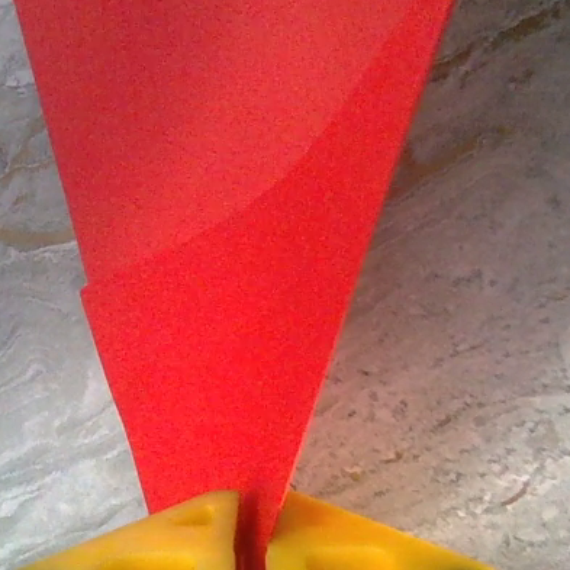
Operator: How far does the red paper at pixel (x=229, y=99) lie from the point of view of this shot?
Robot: 113 mm.
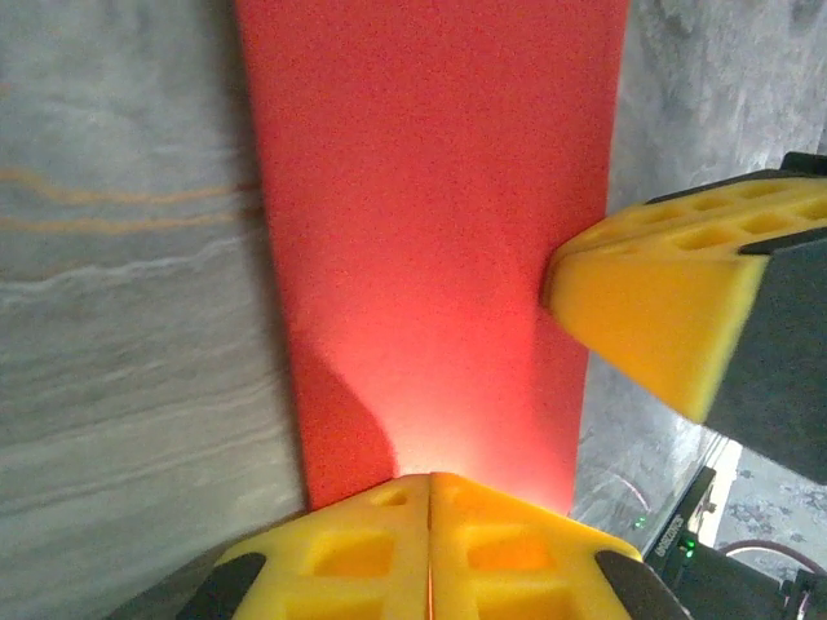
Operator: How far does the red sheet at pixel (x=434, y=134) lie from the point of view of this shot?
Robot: 76 mm.
